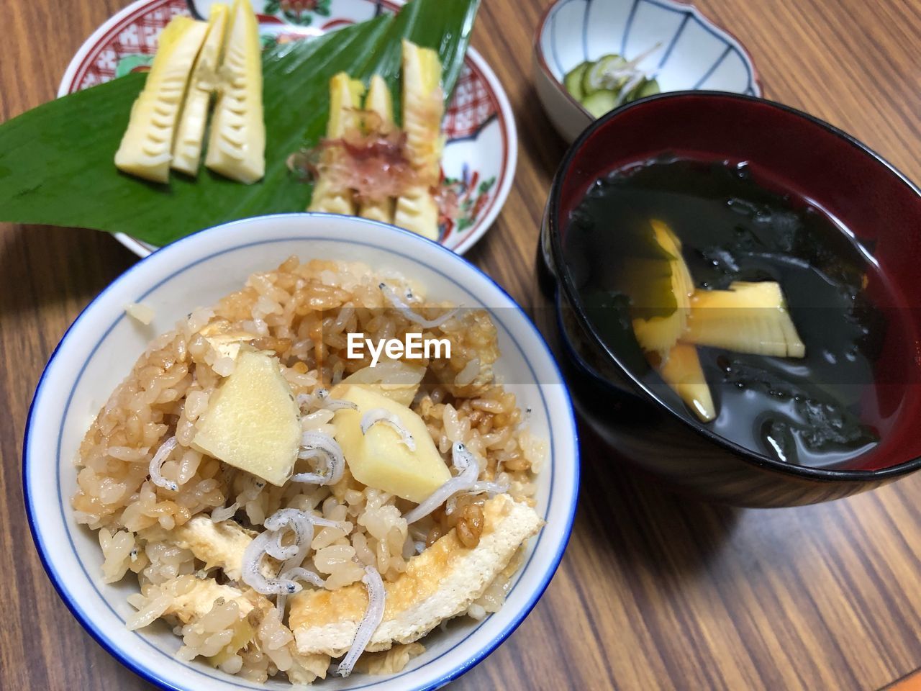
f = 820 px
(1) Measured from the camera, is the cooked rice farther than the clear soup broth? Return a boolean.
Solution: False
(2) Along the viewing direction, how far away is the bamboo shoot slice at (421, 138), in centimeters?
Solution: Along the camera's viewing axis, the bamboo shoot slice at (421, 138) is 25.7 centimeters out.
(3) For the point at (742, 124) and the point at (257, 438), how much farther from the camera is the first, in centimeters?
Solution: The difference in camera distance, the point at (742, 124) minus the point at (257, 438), is 4.9 centimeters.
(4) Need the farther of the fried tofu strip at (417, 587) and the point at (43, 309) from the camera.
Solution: Of the pair the fried tofu strip at (417, 587) and the point at (43, 309), the one farther out is the point at (43, 309).
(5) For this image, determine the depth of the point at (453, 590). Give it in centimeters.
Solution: Relative to the camera, the point at (453, 590) sits at a depth of 15.0 centimeters.
